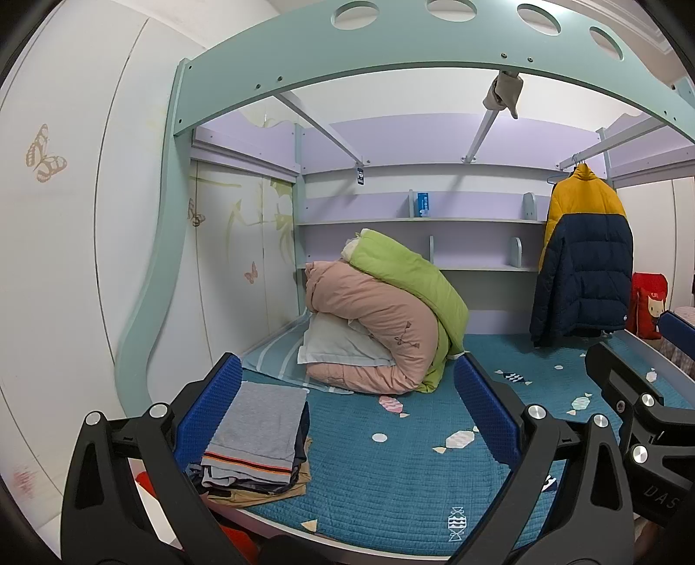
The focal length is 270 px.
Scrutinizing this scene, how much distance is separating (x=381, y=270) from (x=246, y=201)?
0.652 meters

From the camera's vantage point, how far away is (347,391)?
92.9 centimetres

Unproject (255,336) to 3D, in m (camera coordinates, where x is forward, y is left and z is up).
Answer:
(1.158, 0.422, -0.261)

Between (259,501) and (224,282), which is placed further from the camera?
(224,282)

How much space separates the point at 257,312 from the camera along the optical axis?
1177 millimetres

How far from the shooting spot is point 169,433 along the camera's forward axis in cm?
6.1

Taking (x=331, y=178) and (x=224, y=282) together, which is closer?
(x=224, y=282)

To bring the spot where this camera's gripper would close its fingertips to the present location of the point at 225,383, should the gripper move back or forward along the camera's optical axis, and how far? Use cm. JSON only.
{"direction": "back", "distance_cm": 3.1}

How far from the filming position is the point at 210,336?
0.894m

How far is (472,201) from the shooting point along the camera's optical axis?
1.230m

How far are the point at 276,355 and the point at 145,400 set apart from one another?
58.4 cm

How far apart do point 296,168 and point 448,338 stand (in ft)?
3.881

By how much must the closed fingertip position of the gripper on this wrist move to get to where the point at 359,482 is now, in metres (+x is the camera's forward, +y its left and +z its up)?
(0.384, -0.029, -0.461)

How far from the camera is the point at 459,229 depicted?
49.22 inches

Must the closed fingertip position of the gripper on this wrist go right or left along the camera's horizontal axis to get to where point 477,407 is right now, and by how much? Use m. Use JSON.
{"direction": "right", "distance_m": 0.052}

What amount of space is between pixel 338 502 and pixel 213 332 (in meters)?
0.735

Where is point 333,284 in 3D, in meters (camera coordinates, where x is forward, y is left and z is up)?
(0.977, 0.049, -0.017)

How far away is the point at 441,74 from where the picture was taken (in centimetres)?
111.5

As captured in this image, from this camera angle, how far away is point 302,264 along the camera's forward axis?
1531 mm

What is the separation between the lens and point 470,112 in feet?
3.686

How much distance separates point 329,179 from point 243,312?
0.886 meters

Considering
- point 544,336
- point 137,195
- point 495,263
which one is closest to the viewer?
point 137,195

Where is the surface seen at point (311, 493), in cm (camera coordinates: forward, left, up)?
(47.5, 8.4, -50.4)

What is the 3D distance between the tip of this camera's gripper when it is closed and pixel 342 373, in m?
0.842

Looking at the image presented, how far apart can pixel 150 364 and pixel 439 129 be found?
162.8 centimetres

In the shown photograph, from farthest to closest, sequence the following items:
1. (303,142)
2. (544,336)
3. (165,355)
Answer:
(303,142), (544,336), (165,355)

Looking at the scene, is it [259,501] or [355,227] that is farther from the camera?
[355,227]
